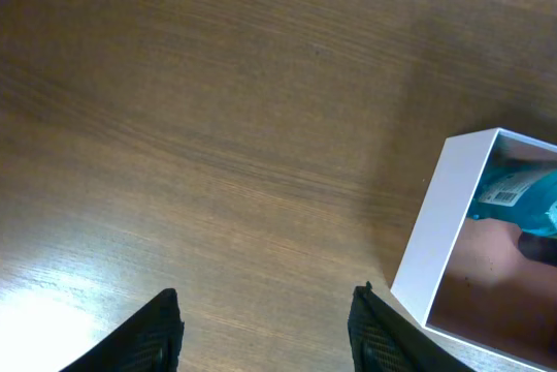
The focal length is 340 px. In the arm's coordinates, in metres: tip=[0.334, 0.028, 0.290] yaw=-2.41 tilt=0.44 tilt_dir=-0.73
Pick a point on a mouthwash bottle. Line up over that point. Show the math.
Mouthwash bottle: pixel (538, 195)
Spot straight below the gripper: (281, 211)
Offset right in the image ≈ 0.209 m
Offset up in the image ≈ 0.025 m
Image right, in the arm's axes = (cos(yaw), sin(yaw)) = (cos(-2.41), sin(-2.41)) = (-0.744, -0.668)
Image up, in the arm's axes = (-sin(yaw), cos(yaw)) = (0.668, -0.744)
Move = offset right × image right + offset up × image up = 0.209 × (-0.744, -0.668) + 0.025 × (0.668, -0.744) = (-0.139, -0.158) m
Target = tip + move = (0.334, 0.028) + (-0.139, -0.158) = (0.195, -0.130) m
Distance to move = √((-0.139)² + (-0.158)²) = 0.210 m
Already lined up (within 0.02 m)? 0.210 ≥ 0.02, so no
